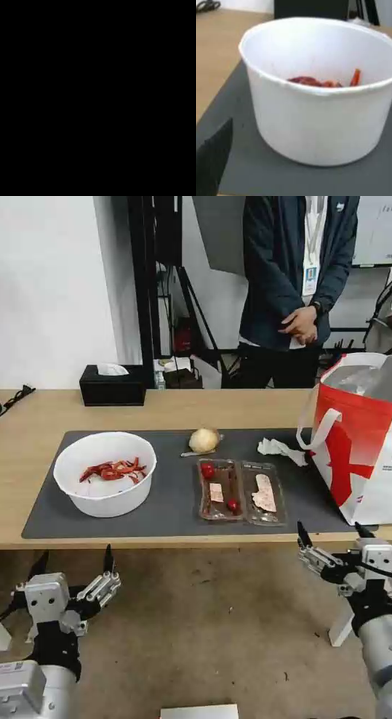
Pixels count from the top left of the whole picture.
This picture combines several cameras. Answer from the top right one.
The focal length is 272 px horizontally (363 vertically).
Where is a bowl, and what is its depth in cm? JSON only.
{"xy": [323, 90], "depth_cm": 27.6}
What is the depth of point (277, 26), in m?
0.442
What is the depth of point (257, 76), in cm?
30.6
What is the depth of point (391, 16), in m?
2.916
